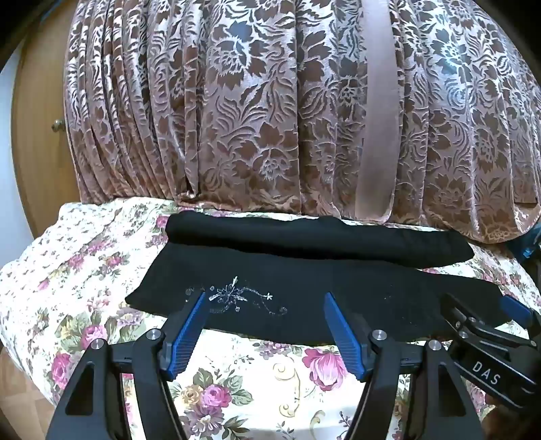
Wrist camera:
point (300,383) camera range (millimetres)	197
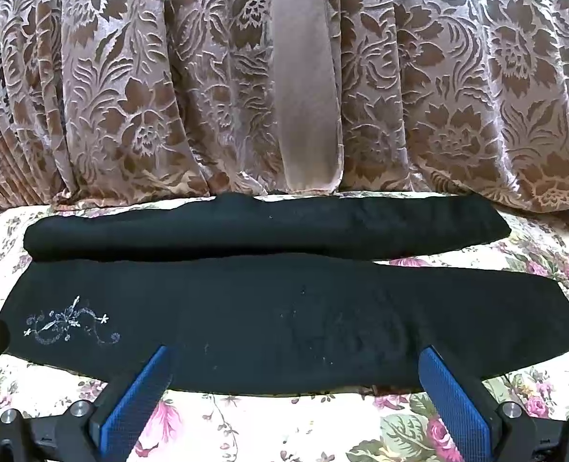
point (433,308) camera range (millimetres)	295
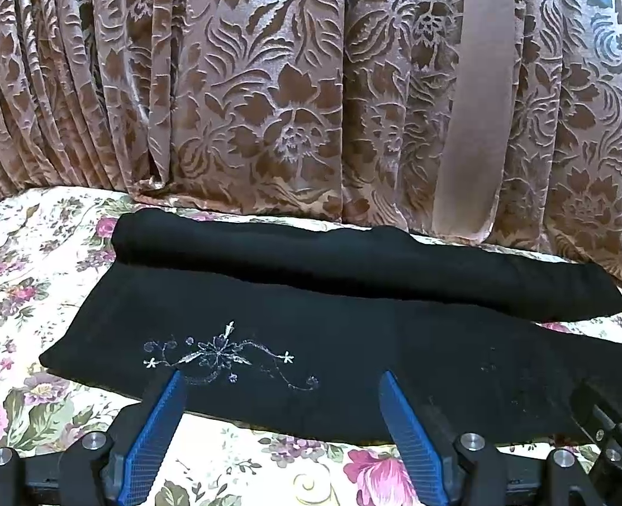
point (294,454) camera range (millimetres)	223
